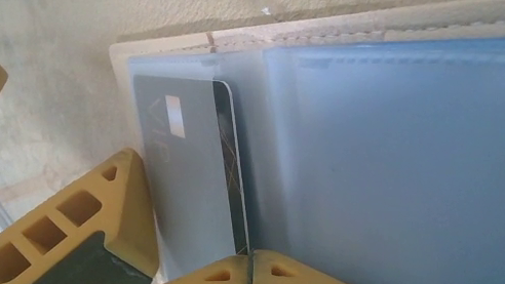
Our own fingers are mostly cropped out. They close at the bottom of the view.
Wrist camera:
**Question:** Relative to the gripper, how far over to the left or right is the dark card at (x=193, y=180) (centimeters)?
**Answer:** About 1.7cm to the left, I think.

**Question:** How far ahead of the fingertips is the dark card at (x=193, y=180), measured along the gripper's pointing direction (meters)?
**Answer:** Approximately 0.027m.

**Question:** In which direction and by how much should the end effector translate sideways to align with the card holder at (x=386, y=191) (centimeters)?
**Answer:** It's 2.4cm to the right.

